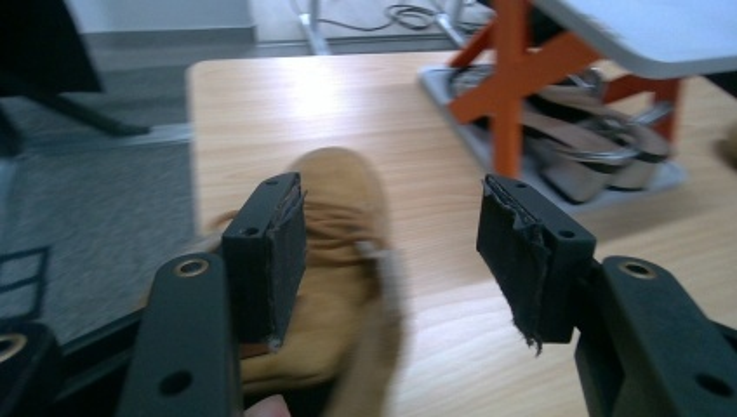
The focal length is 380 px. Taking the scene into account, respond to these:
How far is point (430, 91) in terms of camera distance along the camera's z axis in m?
0.477

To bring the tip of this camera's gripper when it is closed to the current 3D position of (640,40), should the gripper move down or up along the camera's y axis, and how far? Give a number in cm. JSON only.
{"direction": "up", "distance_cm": 11.5}

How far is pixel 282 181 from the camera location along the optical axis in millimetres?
102

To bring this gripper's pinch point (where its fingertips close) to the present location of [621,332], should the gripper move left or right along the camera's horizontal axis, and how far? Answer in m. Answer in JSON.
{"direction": "right", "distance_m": 0.031}

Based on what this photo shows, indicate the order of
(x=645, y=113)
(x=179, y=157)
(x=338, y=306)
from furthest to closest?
(x=179, y=157) → (x=645, y=113) → (x=338, y=306)

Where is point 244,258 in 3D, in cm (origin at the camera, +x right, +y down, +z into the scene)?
(-2.6, 1.0, 7.8)

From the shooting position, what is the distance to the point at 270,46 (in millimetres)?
1657

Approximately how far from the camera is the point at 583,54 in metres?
0.279

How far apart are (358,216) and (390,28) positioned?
1936mm

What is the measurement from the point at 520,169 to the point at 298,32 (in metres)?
1.653

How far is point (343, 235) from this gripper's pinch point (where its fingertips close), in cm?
10.7

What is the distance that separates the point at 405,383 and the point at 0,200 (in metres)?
1.192

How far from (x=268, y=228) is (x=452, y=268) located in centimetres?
26.3

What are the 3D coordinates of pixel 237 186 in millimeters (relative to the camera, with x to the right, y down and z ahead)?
(-119, -20, 343)

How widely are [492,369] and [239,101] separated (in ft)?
1.190

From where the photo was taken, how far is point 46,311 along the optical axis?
2.728 feet

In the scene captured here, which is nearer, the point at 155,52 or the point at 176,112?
the point at 176,112

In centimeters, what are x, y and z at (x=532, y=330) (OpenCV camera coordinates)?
(3.6, 2.7, 8.3)

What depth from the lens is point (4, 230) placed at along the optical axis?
930mm

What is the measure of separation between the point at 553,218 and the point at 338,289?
0.123 m

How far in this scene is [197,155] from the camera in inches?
14.22

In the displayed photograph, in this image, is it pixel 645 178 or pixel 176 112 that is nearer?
pixel 645 178

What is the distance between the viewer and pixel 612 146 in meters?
0.359

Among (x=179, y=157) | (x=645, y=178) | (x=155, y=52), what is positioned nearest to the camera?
(x=645, y=178)

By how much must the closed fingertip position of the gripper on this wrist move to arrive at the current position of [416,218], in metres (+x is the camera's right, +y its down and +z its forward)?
(0.035, 0.007, 0.239)

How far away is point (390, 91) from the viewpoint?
0.472 meters
